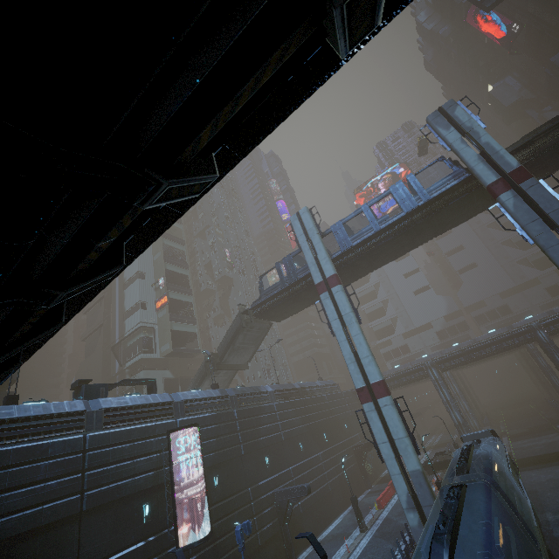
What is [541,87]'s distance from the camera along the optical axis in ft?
180

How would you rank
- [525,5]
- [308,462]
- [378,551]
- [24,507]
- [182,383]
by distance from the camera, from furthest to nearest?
[525,5], [182,383], [308,462], [378,551], [24,507]

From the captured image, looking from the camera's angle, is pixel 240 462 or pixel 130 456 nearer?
pixel 130 456

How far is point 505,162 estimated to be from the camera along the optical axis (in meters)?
18.5

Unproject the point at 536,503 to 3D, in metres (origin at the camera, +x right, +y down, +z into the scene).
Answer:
(20.17, 17.57, 21.92)

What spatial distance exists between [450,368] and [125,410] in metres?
41.0

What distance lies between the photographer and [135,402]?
19594mm

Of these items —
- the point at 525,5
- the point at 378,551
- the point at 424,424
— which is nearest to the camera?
the point at 378,551

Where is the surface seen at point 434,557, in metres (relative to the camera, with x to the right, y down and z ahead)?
(4.03, 7.23, 7.27)

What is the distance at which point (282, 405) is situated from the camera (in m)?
30.8

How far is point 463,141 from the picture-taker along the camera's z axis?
2041cm

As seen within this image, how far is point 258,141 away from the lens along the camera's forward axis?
11.5ft

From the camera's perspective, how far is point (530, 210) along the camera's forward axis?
56.0 feet

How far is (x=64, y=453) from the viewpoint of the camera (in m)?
14.9

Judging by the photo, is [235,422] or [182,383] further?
[182,383]

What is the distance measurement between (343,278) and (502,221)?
72.5 meters

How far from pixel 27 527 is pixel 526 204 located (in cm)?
3134

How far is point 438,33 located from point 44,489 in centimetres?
10789

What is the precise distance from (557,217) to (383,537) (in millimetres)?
25550

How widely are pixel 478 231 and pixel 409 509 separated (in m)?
80.4

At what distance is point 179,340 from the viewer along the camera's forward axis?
45531mm

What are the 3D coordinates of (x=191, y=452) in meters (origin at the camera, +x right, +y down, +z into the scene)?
(-6.36, 12.56, 20.25)

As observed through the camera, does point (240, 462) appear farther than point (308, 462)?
No
